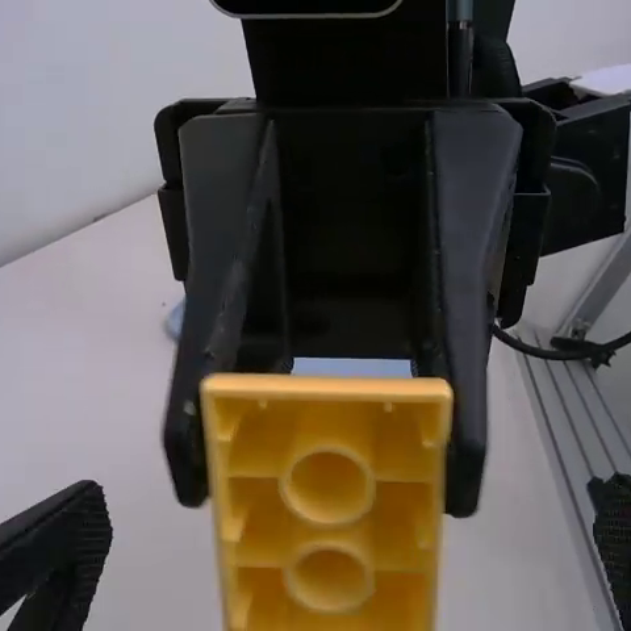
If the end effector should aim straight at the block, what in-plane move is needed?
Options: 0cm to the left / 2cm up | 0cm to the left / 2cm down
0cm to the left / 2cm up
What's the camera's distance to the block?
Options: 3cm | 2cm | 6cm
6cm
